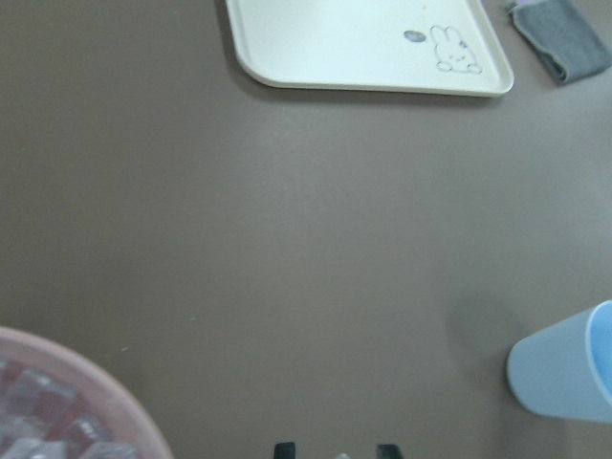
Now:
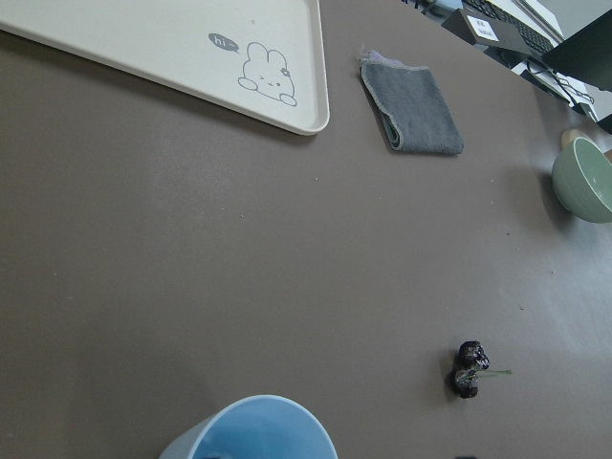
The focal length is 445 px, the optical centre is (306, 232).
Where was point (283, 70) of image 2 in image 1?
[461, 42]
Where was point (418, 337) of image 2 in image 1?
out of view
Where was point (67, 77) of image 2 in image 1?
[343, 109]
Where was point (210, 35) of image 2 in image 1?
[405, 34]
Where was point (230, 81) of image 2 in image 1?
[433, 69]
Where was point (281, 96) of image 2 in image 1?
[469, 67]
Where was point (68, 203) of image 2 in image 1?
[387, 203]
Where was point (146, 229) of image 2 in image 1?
[435, 208]
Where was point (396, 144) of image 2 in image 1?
[562, 78]
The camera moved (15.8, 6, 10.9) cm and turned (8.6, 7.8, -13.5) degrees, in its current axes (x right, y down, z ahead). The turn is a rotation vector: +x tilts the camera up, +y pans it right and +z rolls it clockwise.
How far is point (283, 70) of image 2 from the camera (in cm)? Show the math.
Same point in image 1: (461, 42)
Lens distortion: small
Without the rotation = (461, 42) rotated by (-8.6, -7.8, 13.5) degrees = (420, 153)
Parallax in x = 420 − 283 = 137 px
Pixels from centre = 420 − 306 = 114 px
Depth = (focal length × move right − pixels from centre × move ahead) ÷ parallax = (445 × 15.8 − 114 × 10.9) ÷ 137 = (7031 − 1242.6) ÷ 137 = 5788.4 ÷ 137 = 42.3 cm
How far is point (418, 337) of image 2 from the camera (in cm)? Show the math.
Same point in image 1: out of view, so can't triangulate
Depth ≈ 38.3 cm
